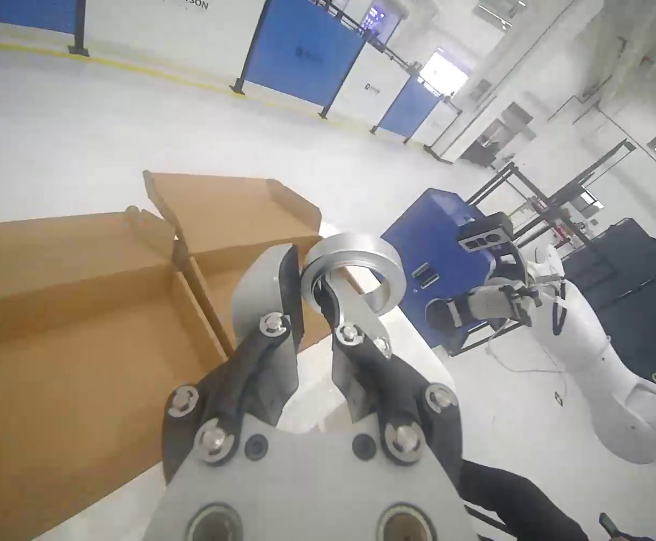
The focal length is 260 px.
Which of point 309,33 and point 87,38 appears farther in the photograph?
point 309,33

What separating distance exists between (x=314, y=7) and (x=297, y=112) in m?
1.22

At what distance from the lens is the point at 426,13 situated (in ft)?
13.76

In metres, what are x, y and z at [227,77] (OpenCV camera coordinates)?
(-1.139, -2.204, 2.761)

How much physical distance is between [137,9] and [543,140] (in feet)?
22.52

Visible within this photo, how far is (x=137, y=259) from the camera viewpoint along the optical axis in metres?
0.35

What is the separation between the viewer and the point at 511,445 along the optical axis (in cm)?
175.1

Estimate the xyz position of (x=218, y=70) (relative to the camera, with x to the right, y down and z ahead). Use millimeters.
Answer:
(-1197, -2189, 2628)

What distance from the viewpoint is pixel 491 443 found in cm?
166.7

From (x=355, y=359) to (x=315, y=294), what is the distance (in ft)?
0.18

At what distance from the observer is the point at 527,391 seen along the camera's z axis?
2.31 metres

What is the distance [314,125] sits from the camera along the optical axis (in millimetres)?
3638

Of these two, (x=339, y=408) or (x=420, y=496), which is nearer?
(x=420, y=496)

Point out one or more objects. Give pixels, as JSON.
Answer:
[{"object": "silver metal ring", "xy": [353, 271]}]

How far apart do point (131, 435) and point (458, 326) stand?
45.6 centimetres

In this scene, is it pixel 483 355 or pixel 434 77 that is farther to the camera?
pixel 434 77

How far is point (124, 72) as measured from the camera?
6.479ft

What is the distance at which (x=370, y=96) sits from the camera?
4062mm
